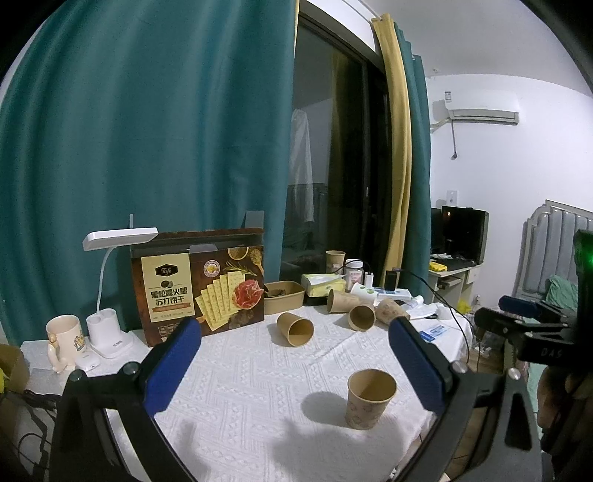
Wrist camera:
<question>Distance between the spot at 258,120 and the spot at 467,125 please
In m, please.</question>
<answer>2.266 m</answer>
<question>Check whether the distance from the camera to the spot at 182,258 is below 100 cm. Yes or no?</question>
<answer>yes</answer>
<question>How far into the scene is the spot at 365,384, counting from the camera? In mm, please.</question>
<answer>304 mm</answer>
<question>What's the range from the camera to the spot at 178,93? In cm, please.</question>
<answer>43.2 cm</answer>
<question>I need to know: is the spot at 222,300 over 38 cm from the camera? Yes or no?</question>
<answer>yes</answer>
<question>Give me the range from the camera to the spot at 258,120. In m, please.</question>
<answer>0.572 m</answer>
